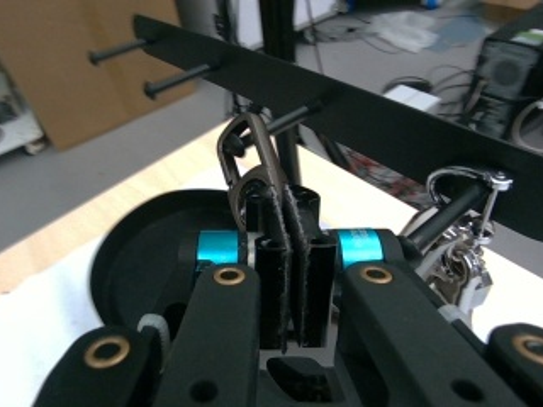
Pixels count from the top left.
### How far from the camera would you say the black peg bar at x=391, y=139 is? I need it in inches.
Along the camera's viewing axis, the black peg bar at x=391, y=139 is 5.0 inches out.

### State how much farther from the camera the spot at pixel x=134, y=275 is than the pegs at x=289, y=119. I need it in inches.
Relative to the pegs at x=289, y=119, the spot at pixel x=134, y=275 is further back by 7.1 inches.

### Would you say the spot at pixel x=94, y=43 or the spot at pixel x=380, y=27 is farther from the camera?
Of the two, the spot at pixel x=94, y=43 and the spot at pixel x=380, y=27, the farther is the spot at pixel x=380, y=27.

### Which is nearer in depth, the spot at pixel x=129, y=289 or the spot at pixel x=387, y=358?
Between the spot at pixel x=129, y=289 and the spot at pixel x=387, y=358, the lens is nearest to the spot at pixel x=387, y=358.

